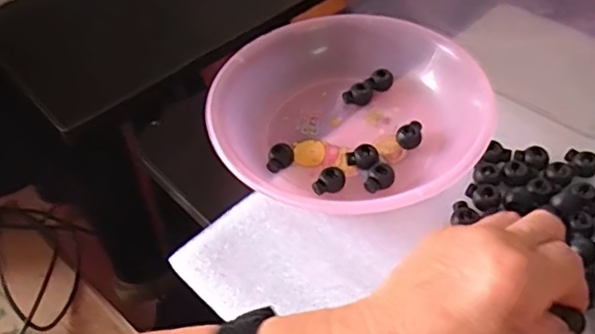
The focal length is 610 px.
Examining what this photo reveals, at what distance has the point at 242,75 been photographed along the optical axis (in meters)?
0.46

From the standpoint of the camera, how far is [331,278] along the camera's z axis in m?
0.36

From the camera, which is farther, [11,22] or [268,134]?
[11,22]

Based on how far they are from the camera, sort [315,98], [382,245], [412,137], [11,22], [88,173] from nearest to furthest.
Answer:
[382,245], [412,137], [315,98], [11,22], [88,173]

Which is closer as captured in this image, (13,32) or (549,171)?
(549,171)

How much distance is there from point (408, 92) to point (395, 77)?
0.062 ft

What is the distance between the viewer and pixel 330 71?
480mm

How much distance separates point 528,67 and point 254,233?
249mm

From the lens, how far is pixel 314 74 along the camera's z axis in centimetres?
47.7

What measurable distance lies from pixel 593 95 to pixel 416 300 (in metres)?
0.25

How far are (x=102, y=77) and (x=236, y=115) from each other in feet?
1.10

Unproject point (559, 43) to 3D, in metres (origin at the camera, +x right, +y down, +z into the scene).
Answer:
(0.204, -0.096, 0.473)

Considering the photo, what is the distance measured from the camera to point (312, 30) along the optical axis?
1.552 ft

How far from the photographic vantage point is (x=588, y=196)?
383 millimetres

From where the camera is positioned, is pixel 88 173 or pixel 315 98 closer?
pixel 315 98

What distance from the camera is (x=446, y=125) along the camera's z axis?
1.417ft

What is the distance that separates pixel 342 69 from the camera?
0.48m

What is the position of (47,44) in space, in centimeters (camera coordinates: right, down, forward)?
(-26.6, -13.0, 64.6)

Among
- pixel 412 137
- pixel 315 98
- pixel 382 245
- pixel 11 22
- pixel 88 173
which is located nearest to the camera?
pixel 382 245

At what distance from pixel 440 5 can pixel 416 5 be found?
0.02m

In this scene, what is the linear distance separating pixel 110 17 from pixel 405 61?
36.1 centimetres

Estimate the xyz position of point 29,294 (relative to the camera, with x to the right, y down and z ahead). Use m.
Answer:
(-0.282, 0.134, 0.638)

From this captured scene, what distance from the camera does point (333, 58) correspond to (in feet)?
1.57
